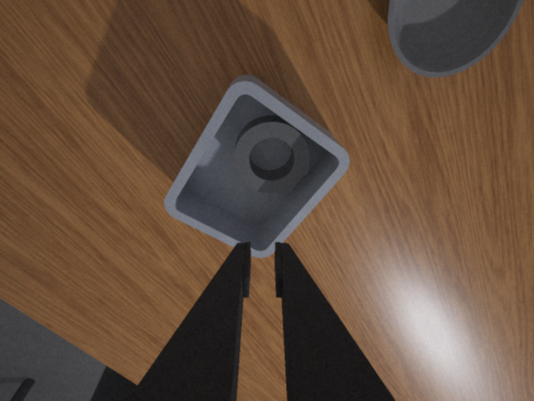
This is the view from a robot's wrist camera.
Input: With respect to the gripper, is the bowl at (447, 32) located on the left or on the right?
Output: Right.
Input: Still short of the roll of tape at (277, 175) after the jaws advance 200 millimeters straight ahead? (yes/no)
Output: No.
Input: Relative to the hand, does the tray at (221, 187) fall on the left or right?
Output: Left.
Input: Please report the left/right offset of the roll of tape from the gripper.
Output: Right by 10 millimeters.
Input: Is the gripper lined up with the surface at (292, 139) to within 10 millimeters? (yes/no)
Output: No.
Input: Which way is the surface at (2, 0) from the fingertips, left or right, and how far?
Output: Left by 151 millimeters.
